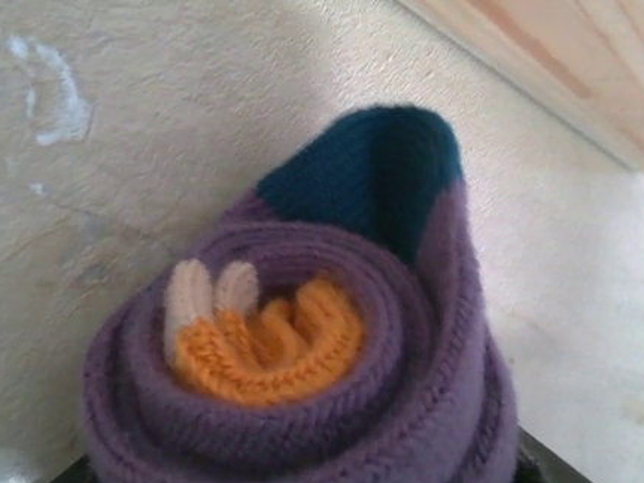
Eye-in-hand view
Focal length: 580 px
Q: From the camera's point of view, how much farther is the spot at (525,190) than the spot at (73,336) (centimetres)? Roughly is fine.
A: 9 centimeters
Q: How far does the spot at (476,216) sit from the spot at (73,336) (centimetres)? Roughly is fine.
A: 11 centimeters
Q: Which is at less depth: the spot at (620,219) or the spot at (383,433)?
A: the spot at (383,433)
